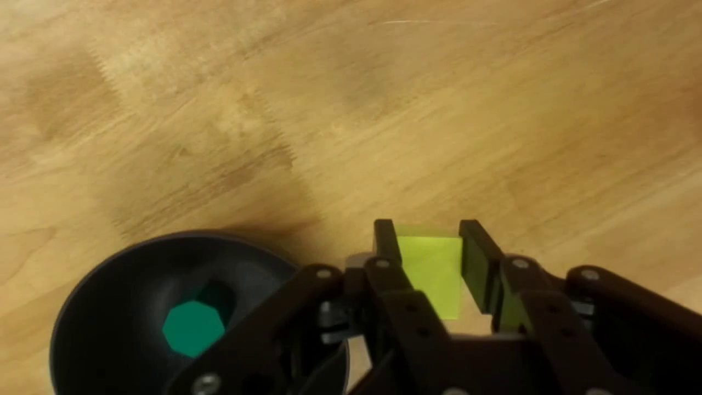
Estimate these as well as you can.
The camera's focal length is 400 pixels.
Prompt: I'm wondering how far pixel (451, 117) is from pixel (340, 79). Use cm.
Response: 8.1

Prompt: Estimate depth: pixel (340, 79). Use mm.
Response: 270

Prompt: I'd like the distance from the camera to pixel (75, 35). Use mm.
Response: 253

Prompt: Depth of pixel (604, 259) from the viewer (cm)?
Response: 31.5

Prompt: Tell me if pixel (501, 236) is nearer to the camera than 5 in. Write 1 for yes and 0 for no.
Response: 0

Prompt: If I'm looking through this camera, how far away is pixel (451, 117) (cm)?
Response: 28.1

